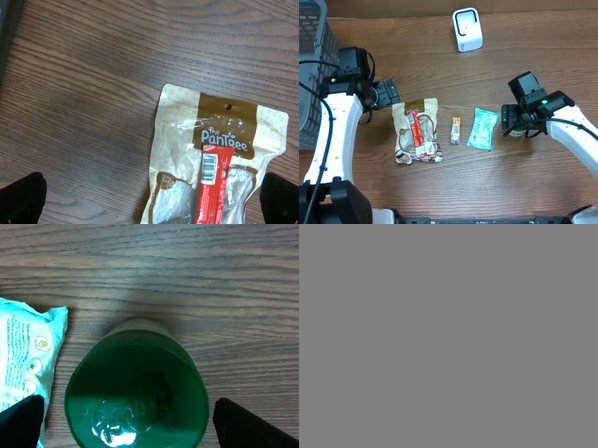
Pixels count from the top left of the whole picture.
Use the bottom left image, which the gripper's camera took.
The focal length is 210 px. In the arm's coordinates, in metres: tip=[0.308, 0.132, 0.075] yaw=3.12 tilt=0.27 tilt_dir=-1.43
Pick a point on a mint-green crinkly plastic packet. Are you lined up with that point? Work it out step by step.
Mint-green crinkly plastic packet: at (2, 357)
Spot straight below the gripper: (129, 407)
Error right in the image: about -0.103 m
Error up in the image: about 0.002 m
Image right, in the arm's axes = (cos(yaw), sin(yaw)) = (cos(3.12), sin(3.12)) = (-1.000, 0.022)
Image up, in the arm's axes = (-sin(yaw), cos(yaw)) = (-0.022, -1.000)
Move = error right * image right + error up * image up = -0.103 * (-1.000, 0.022) + 0.002 * (-0.022, -1.000) = (0.103, -0.004) m
New position = tip + move = (0.308, 0.132) + (0.103, -0.004) = (0.411, 0.128) m
Distance to move = sqrt(0.103^2 + (-0.004)^2) = 0.103 m
Lined up (within 0.02 m)? 0.103 >= 0.02, so no
